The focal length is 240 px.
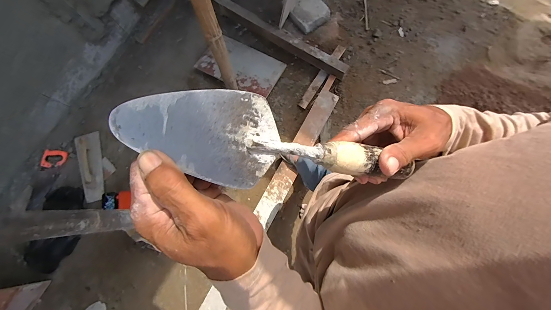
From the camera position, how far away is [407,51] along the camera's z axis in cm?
148.9

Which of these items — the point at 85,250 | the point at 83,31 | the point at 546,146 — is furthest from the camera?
the point at 85,250

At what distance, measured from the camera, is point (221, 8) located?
4.862 ft

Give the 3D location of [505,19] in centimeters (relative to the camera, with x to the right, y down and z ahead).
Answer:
(145.4, -85.6, 151.4)

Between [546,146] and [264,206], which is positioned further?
[264,206]

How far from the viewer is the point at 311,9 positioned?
1416mm

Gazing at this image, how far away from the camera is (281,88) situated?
4.823ft

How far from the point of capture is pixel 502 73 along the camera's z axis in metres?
1.399

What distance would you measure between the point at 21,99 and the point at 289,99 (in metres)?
1.458

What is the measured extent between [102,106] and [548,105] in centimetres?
243.8

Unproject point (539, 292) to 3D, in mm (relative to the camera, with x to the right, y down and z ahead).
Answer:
(152, 79, 138)

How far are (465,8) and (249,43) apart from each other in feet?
4.556

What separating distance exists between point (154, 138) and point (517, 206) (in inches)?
10.68

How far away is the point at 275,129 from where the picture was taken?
24.3 cm

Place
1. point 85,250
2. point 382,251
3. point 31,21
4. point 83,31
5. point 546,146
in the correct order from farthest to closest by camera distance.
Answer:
point 85,250 > point 83,31 > point 31,21 > point 382,251 > point 546,146

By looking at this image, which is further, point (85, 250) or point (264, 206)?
point (85, 250)

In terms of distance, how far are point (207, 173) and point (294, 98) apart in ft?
4.243

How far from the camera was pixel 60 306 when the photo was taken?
3.948ft

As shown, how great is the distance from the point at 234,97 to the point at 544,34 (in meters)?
2.170

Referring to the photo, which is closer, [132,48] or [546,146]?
[546,146]

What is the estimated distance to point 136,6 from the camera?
4.687 ft

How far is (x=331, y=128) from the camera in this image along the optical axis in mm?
1400

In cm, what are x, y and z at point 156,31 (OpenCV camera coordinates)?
(-76.5, -79.5, 153.4)
